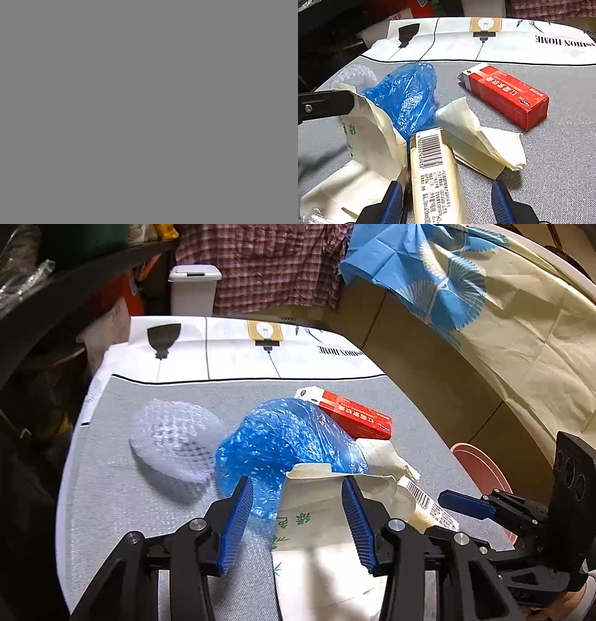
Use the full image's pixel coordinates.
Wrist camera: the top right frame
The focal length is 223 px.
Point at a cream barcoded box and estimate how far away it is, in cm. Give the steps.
Location: (437, 188)
Edges: (413, 198), (462, 189)
Size in pixels = sqrt((462 - 413)**2 + (198 - 189)**2) = 50 px
Actual size ~ 2.8 cm
Depth = focal length * actual size / size in pixels = 223 * 2.8 / 50 = 12.5 cm
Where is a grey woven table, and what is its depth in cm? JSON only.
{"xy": [572, 170], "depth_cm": 15.9}
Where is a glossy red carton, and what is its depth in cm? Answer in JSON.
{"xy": [508, 96], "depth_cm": 21.0}
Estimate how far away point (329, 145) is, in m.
0.242
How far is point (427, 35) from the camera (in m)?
0.406
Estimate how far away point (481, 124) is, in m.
0.225
